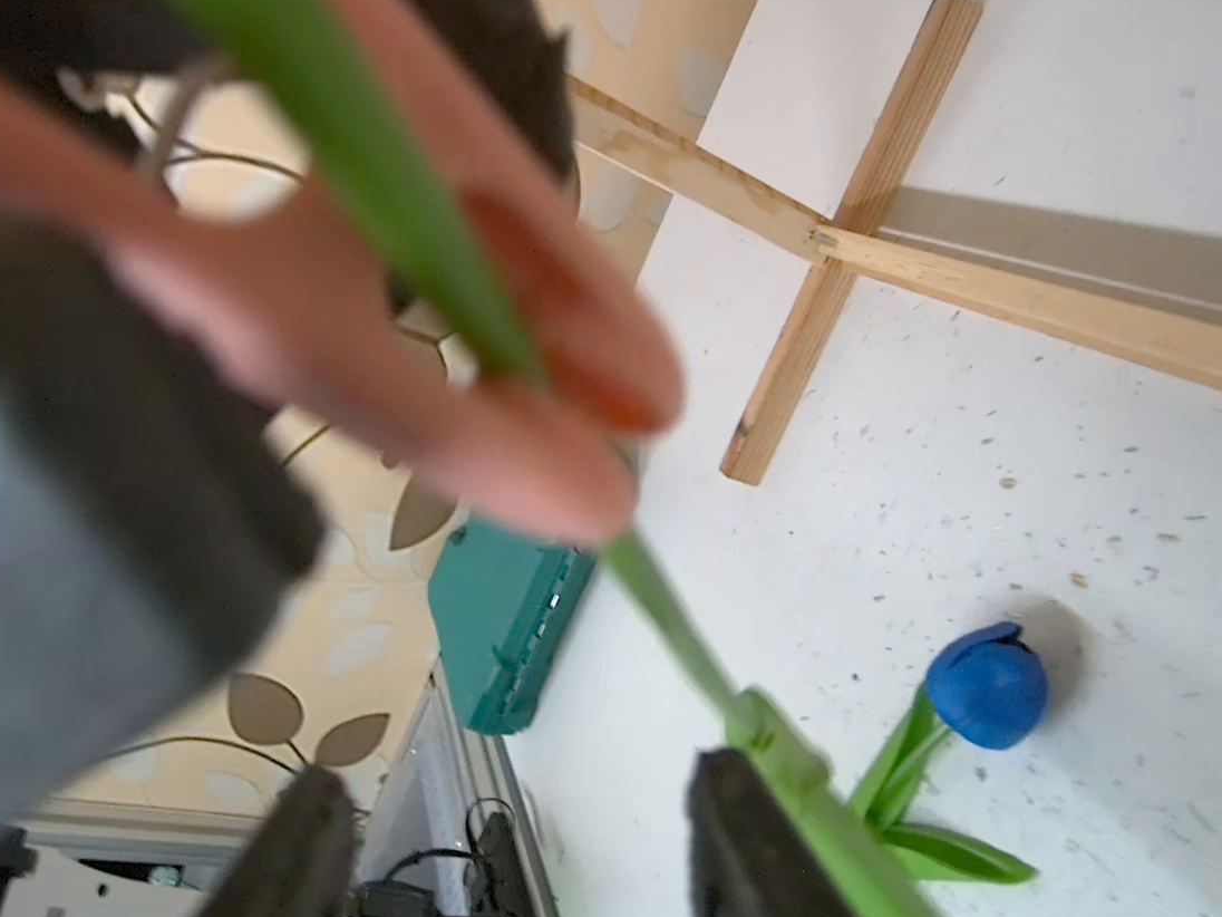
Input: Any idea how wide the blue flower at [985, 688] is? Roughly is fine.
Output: 0.04 m
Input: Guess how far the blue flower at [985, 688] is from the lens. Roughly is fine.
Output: 0.27 m
